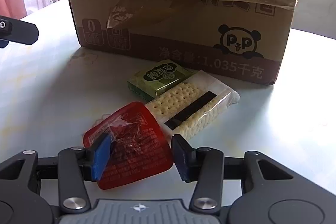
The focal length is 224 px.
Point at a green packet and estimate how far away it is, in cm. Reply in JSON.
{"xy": [159, 79], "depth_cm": 23.4}
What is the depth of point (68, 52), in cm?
34.5
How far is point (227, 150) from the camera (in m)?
0.172
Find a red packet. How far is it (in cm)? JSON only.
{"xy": [138, 148], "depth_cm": 13.2}
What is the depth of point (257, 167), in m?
0.072
